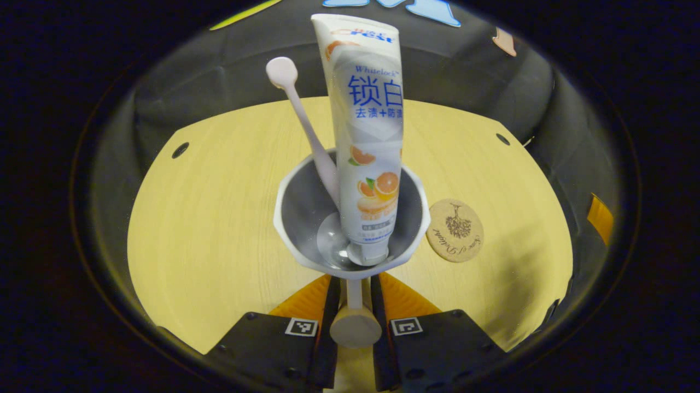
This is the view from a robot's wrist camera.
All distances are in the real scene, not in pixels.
Distance (point (256, 255), point (428, 185)) - 25cm.
line length point (235, 208) to point (372, 227) - 20cm.
nearer the camera, point (424, 118) or point (235, 208) - Point (235, 208).
estimated depth of point (246, 293) - 14cm.
point (442, 252) depth value - 18cm.
